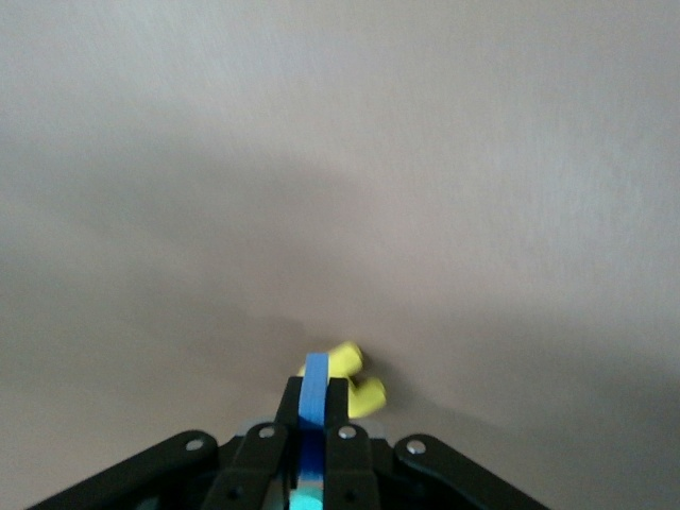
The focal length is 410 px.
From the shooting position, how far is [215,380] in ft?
0.657

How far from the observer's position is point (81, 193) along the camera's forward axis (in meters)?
0.193

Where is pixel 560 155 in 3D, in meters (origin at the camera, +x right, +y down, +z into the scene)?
(0.087, -0.042, 0.164)

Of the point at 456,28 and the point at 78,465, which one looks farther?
the point at 78,465

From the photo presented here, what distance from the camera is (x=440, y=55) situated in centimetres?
16.4

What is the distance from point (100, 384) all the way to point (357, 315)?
0.453 ft

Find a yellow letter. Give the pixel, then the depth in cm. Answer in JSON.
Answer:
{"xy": [356, 388], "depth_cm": 18.8}

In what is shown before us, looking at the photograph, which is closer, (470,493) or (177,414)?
(470,493)

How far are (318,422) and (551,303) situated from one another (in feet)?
0.367

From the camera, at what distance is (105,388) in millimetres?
209

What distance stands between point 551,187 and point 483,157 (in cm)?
3.0

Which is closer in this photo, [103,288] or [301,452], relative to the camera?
[301,452]

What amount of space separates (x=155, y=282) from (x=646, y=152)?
21.8 centimetres

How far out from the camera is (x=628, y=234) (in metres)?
0.166

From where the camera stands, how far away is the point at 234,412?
0.202 metres

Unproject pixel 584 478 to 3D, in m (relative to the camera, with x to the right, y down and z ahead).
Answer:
(0.109, 0.099, 0.185)

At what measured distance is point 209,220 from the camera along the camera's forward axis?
0.187 metres

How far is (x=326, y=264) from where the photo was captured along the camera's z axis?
0.184 metres
